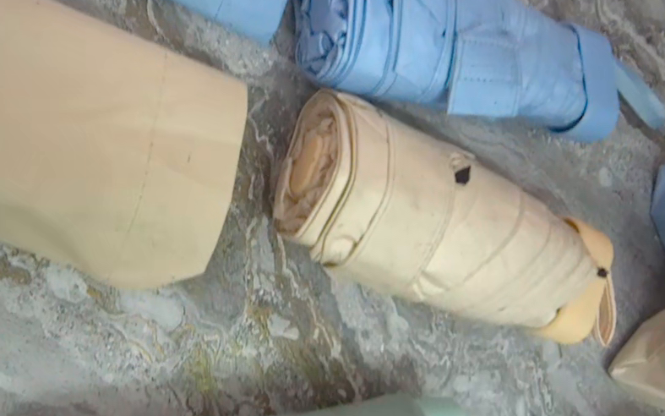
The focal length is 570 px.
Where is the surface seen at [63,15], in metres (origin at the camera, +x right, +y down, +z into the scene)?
(-0.088, -0.059, 0.174)

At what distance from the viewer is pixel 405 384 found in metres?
0.27

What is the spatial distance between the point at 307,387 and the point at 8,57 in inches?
6.69

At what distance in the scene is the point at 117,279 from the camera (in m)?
0.19

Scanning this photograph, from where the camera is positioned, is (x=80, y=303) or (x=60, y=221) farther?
(x=80, y=303)

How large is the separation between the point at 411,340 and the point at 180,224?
0.433 ft

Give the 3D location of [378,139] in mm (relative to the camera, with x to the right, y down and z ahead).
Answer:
(15, -24, 220)

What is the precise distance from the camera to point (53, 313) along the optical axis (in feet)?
0.63

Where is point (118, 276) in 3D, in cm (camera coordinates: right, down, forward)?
(-7.7, 2.3, 19.2)

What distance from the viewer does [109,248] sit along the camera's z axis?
0.18 metres

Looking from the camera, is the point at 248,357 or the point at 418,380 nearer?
the point at 248,357

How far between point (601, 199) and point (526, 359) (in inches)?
3.77

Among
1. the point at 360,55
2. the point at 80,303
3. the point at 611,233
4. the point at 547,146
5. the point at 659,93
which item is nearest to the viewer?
the point at 80,303

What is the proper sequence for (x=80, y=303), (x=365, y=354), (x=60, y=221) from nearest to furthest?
(x=60, y=221)
(x=80, y=303)
(x=365, y=354)

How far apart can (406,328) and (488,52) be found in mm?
117

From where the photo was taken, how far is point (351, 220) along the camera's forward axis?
0.21m

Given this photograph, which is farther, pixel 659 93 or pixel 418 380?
pixel 659 93

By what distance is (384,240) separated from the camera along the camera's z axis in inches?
8.68

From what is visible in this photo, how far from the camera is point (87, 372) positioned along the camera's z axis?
0.651 ft

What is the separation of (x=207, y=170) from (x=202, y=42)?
0.06 meters

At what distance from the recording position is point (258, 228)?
23.8cm

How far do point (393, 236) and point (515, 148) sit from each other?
0.12m

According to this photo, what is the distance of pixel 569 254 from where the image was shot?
0.27m
